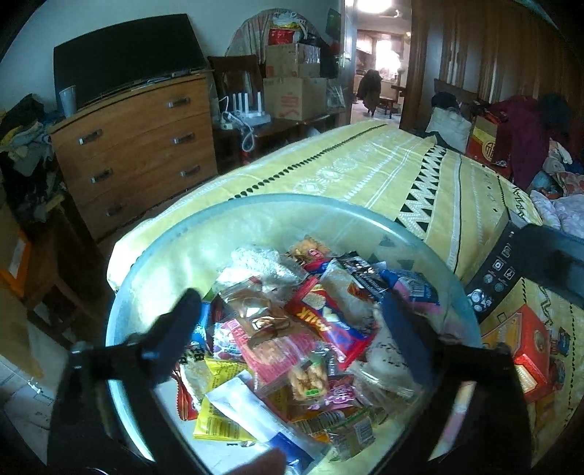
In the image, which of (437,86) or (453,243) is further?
(437,86)

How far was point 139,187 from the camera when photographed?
0.839 m

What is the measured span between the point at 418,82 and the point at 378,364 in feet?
7.114

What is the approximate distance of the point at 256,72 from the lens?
1329 millimetres

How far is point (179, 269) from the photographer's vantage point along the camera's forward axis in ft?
0.755

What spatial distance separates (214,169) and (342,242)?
41.00 inches

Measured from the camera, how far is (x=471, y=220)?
48.4 cm

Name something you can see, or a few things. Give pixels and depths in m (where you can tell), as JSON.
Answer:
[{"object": "wooden dresser", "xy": [139, 146], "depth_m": 0.751}, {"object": "red box", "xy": [526, 351]}, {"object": "clear glass bowl", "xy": [292, 199]}, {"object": "gold foil packet", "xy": [256, 311], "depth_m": 0.175}]

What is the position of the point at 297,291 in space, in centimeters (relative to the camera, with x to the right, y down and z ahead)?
(0.8, 5.4, 20.0)

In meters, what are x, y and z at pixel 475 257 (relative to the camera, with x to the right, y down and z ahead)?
(0.434, 0.060, 0.380)

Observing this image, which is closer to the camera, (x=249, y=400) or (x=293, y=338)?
(x=249, y=400)

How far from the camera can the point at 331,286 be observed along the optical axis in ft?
0.686

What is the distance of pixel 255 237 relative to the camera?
285 mm

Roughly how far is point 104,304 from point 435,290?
1.077 m

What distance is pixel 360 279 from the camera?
0.718 ft

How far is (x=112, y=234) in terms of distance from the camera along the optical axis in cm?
79.8

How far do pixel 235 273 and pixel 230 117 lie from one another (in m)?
1.188

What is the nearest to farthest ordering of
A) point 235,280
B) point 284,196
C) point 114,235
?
1. point 235,280
2. point 284,196
3. point 114,235
